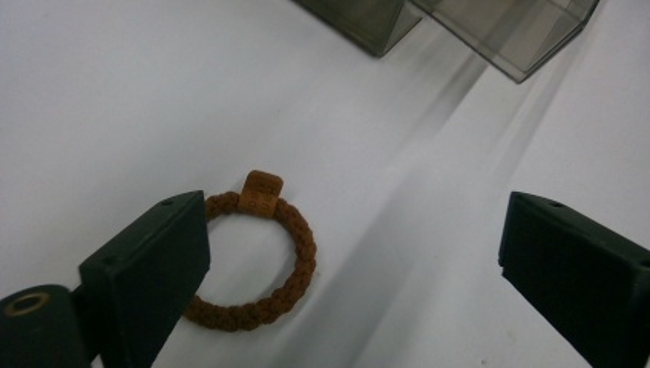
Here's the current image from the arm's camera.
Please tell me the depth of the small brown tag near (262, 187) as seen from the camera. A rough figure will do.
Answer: 13 centimeters
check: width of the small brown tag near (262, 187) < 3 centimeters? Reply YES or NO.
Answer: YES
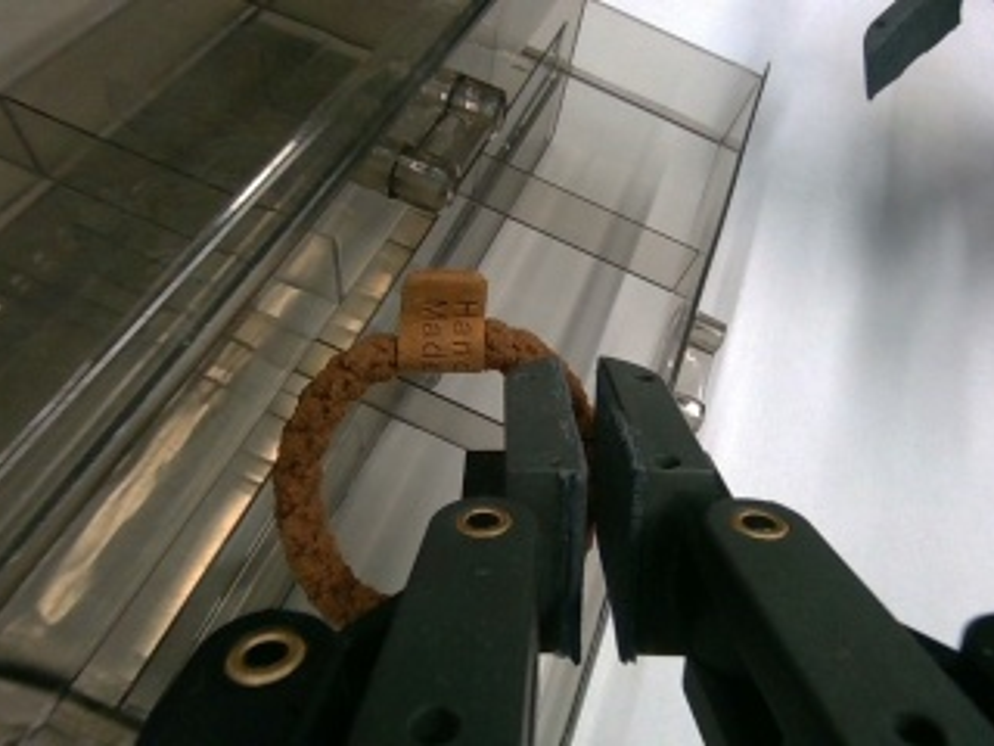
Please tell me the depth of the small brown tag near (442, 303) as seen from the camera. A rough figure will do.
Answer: 10 centimeters
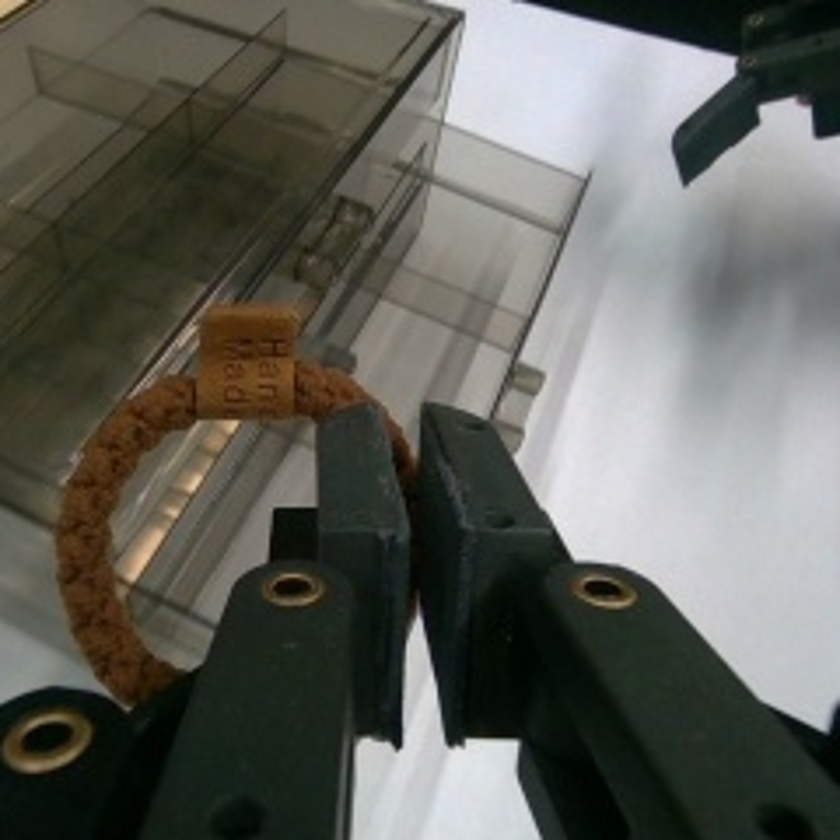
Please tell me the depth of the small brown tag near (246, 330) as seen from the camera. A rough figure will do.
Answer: 10 centimeters
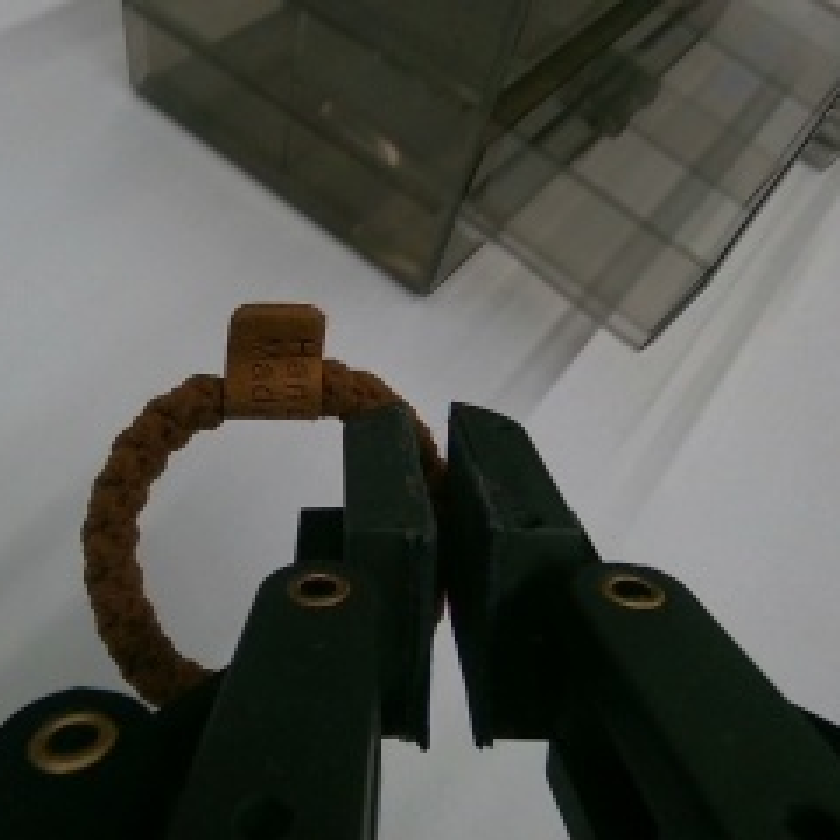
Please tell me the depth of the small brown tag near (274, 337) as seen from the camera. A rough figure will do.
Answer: 10 centimeters
